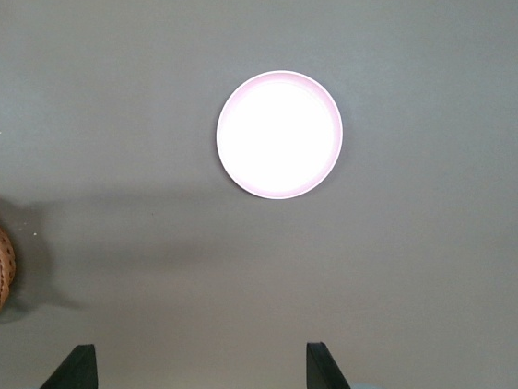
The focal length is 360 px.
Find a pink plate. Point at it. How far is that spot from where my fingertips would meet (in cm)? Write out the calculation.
Where the fingertips would meet: pixel (201, 349), depth ≈ 16.4 cm
Pink plate: pixel (278, 135), depth ≈ 57.2 cm
Ahead = object depth - fingertip depth = 57.2 - 16.4 = 40.8 cm
Right of the fingertips ≈ 9.6 cm
Down from the fingertips ≈ -19.6 cm
Distance = √(ahead² + right² + down²) = √(40.8² + 9.6² + (-19.6)²) = 46.3 cm
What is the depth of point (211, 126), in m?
0.579
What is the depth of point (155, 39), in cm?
55.3
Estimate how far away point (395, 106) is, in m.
0.563
